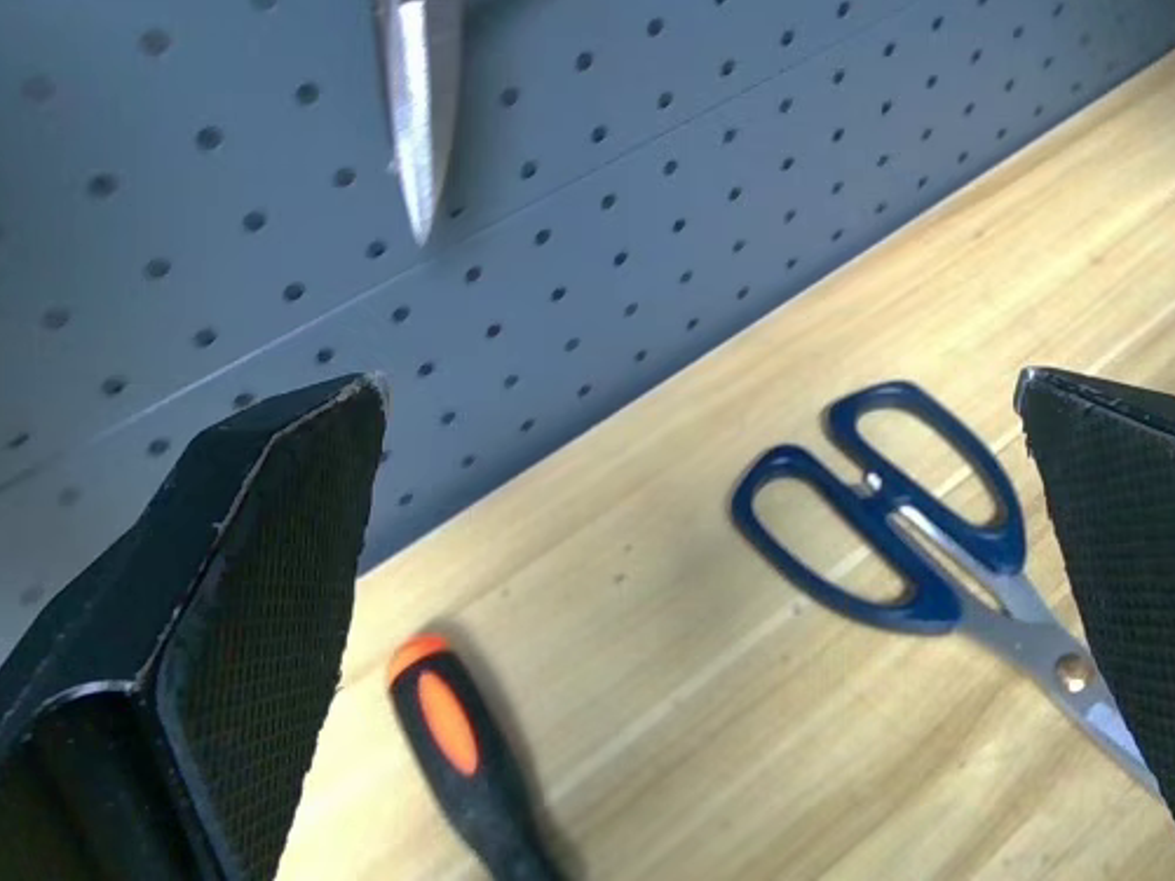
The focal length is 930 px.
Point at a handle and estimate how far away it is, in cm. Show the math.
Location: (465, 757)
Endpoints: (433, 786), (510, 747)
Span in pixels = sqrt((510 - 433)^2 + (786 - 747)^2) = 86 px
Physical span ≈ 2.2 cm
Depth = focal length * physical span / span in pixels = 930 * 2.2 / 86 = 23.8 cm
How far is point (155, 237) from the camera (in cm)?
21.8
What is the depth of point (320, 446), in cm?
8.5
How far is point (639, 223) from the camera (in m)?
0.314
